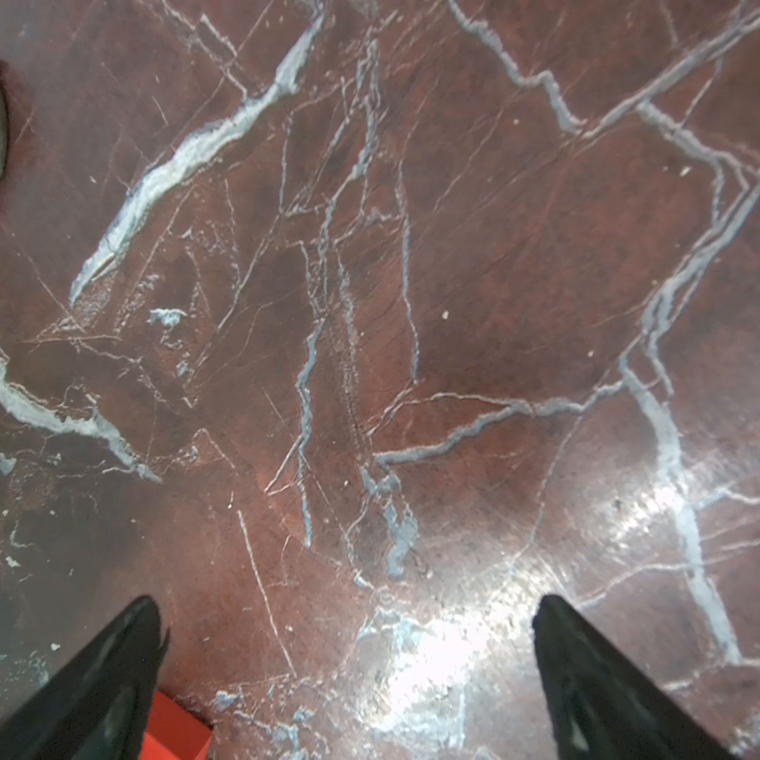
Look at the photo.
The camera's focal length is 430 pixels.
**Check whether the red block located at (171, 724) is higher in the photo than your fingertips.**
no

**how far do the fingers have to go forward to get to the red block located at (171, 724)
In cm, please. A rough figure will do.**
3

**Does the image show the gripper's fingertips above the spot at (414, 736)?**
yes

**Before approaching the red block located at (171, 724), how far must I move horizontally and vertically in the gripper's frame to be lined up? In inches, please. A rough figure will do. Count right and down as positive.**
[-3, 4]

